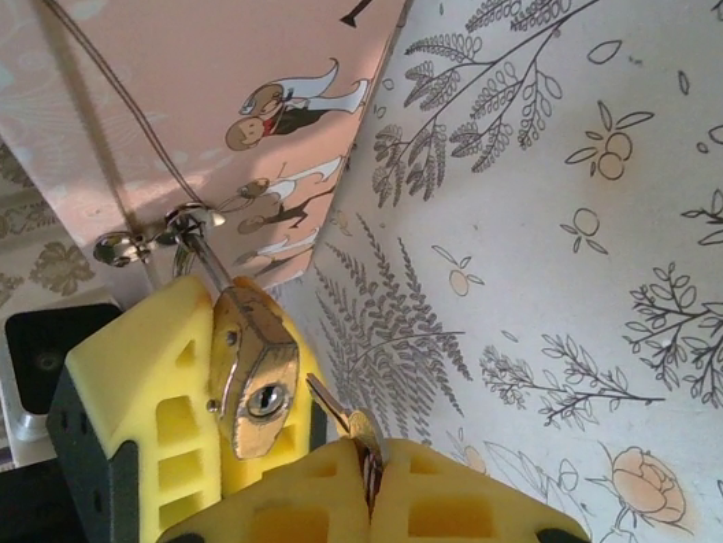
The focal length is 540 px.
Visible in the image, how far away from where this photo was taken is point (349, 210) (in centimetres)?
20.1

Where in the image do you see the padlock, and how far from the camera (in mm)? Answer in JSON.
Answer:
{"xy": [254, 366], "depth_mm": 108}

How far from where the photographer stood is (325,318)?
277 mm

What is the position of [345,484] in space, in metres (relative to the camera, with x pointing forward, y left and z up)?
(0.075, 0.002, -0.030)

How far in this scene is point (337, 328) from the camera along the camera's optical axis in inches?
10.35

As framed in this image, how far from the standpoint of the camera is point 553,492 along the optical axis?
14.2 cm

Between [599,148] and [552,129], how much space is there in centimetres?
1.1

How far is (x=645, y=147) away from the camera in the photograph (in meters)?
0.085

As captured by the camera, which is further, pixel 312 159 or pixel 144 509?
pixel 312 159

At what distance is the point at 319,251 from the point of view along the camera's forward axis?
0.247m

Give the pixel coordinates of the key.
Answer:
(336,417)

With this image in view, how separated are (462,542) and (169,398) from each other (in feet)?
0.255

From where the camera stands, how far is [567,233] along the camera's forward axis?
10.7cm

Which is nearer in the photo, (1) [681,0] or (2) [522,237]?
(1) [681,0]

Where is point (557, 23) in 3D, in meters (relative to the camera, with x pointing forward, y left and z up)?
(0.092, -0.034, 0.043)

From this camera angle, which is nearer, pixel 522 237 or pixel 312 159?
pixel 522 237

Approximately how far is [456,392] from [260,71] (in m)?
0.113

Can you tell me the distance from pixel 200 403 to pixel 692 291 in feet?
0.331

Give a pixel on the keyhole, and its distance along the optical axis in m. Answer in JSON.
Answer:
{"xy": [266, 399], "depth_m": 0.113}

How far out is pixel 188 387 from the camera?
12.0 cm
